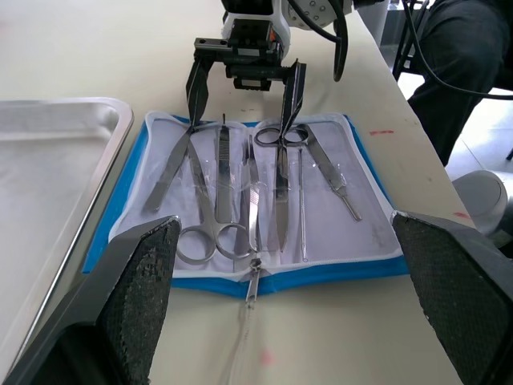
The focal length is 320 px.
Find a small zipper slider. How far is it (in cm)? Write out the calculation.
Position in the image: (255, 265)
Edges: (251, 305), (256, 258)
Size in pixels = √((256 − 251)² + (305 − 258)²) = 47 px
Actual size ≈ 2.6 cm
Distance = focal length × actual size / size in pixels = 320 × 2.6 / 47 = 17.7 cm
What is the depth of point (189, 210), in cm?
20.4
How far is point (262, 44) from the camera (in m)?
0.256
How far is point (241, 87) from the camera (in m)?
0.304
